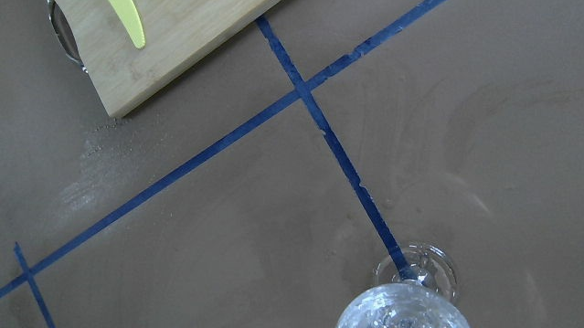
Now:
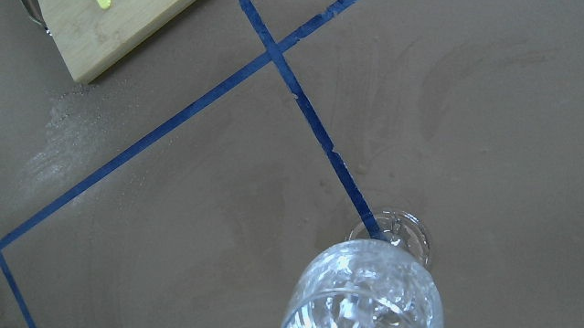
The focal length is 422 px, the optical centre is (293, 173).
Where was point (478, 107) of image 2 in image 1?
[503, 145]
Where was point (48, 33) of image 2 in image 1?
[85, 70]
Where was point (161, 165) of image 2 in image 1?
[191, 197]
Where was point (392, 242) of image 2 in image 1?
[419, 277]
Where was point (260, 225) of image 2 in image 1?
[289, 256]
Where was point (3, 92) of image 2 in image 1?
[39, 125]
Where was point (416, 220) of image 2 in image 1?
[443, 254]
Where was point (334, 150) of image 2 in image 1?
[361, 185]
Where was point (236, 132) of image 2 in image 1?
[265, 166]
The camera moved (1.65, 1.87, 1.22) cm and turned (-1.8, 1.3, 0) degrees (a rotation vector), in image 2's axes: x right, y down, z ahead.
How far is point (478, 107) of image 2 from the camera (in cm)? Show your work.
Match in image 1: (503, 145)
Lens distortion: small
Without the rotation = (503, 145) rotated by (1.8, -1.3, 0) degrees = (492, 132)
Disparity in y = 132 - 107 = 25 px
Pixels from centre = 132 - 173 = -41 px
Depth = (focal length × move down - pixels from centre × move ahead) / disparity = (422 × 1.87 - (-41) × 1.22) / 25 = (789.14 - (-50.02)) / 25 = 839.16 / 25 = 33.6 cm
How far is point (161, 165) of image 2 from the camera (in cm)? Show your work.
Match in image 1: (191, 197)
Lens distortion: small
Without the rotation = (191, 197) rotated by (1.8, -1.3, 0) degrees = (181, 184)
Disparity in x = 181 - 161 = 20 px
Pixels from centre = 181 - 293 = -112 px
Depth = (focal length × move right - pixels from centre × move ahead) / disparity = (422 × 1.65 - (-112) × 1.22) / 20 = (696.3 - (-136.64)) / 20 = 832.94 / 20 = 41.6 cm
